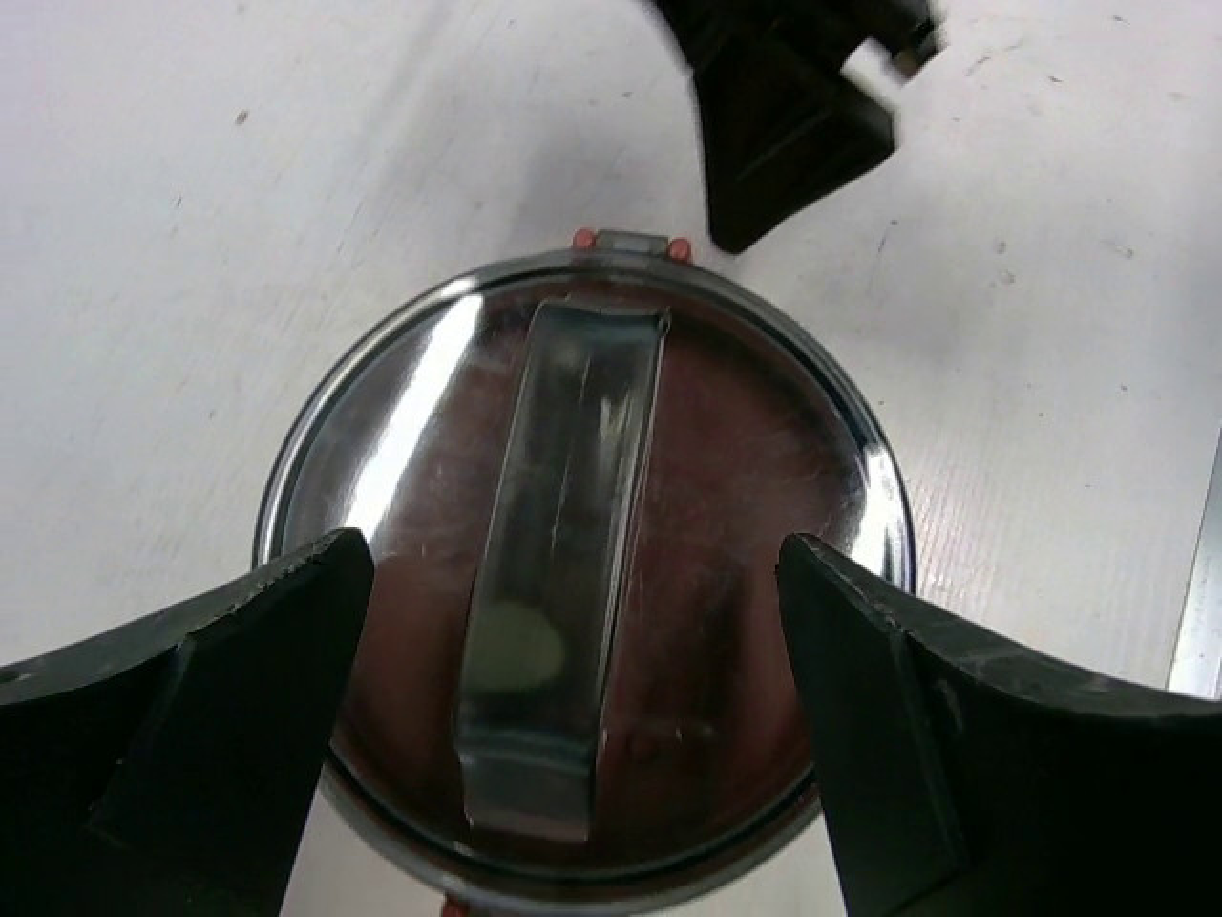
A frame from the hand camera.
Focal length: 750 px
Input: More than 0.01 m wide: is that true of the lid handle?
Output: yes
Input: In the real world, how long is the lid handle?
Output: about 0.099 m
